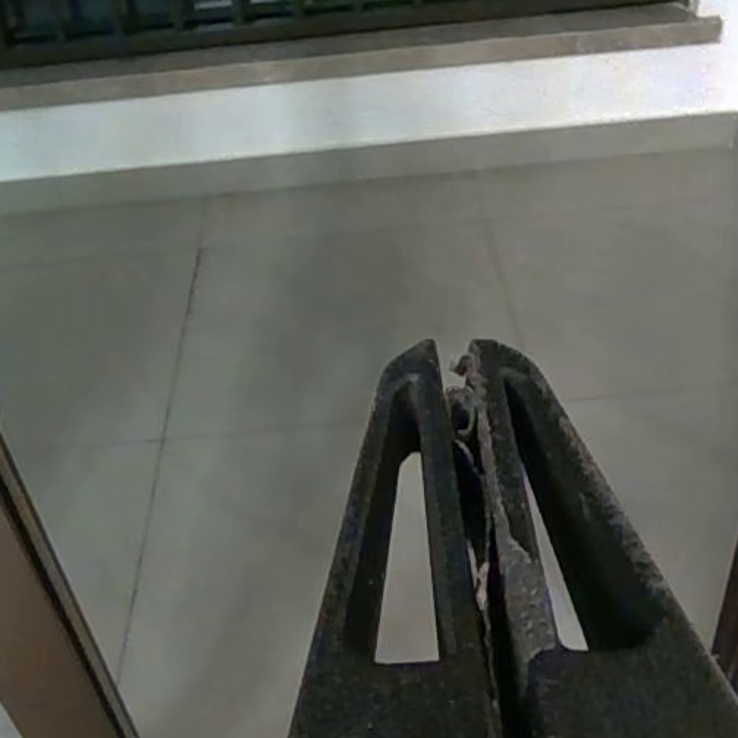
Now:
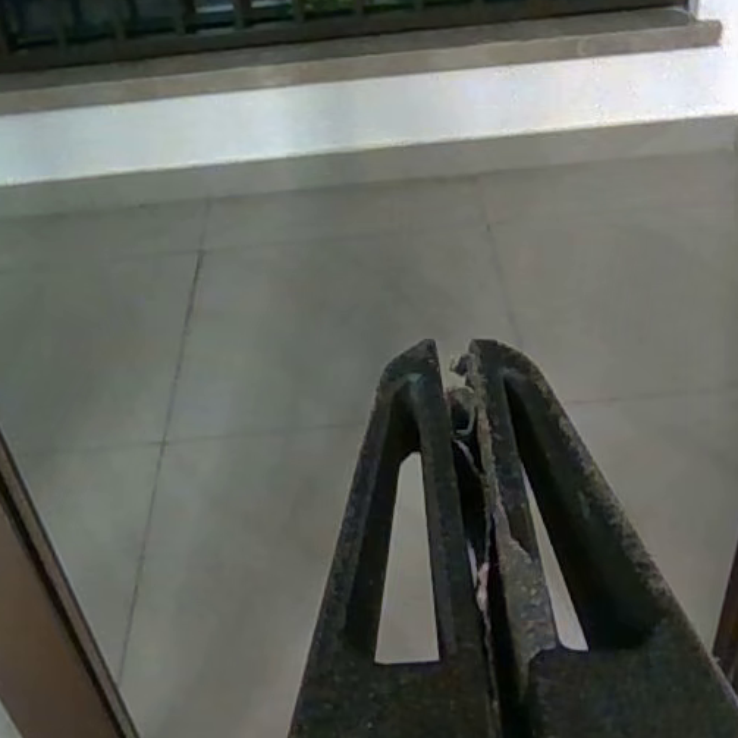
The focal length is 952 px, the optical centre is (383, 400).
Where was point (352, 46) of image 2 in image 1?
[352, 42]
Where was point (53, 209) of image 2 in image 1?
[51, 205]
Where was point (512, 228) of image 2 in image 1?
[512, 225]
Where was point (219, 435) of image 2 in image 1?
[218, 432]
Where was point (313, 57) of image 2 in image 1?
[312, 54]
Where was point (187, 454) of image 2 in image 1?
[185, 451]
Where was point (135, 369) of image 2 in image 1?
[134, 365]
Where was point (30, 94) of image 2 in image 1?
[28, 90]
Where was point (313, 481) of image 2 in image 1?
[312, 479]
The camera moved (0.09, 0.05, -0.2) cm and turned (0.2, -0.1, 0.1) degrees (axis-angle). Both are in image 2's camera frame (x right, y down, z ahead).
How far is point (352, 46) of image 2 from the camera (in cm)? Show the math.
Same point in image 1: (352, 42)
Lens distortion: small
Corrected for the turn = (352, 42) rotated by (-0.2, 0.1, -0.1) degrees = (353, 46)
Parallax in x = 353 - 352 = 1 px, too small to triangulate
Estimated depth: about 219.6 cm
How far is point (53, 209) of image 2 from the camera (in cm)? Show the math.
Same point in image 1: (51, 205)
Lens distortion: small
Corrected for the turn = (51, 205) rotated by (-0.2, 0.1, -0.1) degrees = (53, 209)
Parallax in x = 53 - 53 = 0 px, too small to triangulate
Estimated depth: about 219.2 cm
